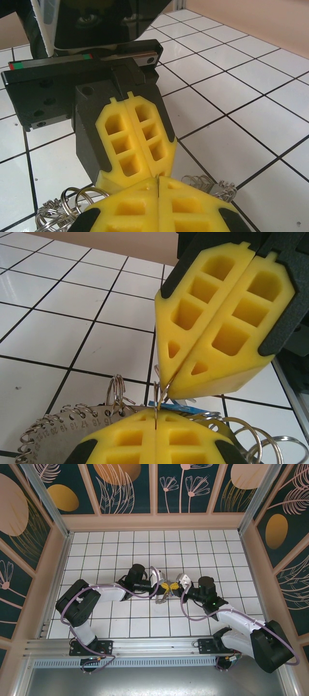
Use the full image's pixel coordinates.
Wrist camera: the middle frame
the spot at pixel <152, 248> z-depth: 0.546 metres
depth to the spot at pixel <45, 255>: 0.435 metres
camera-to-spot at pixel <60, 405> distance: 0.204 metres
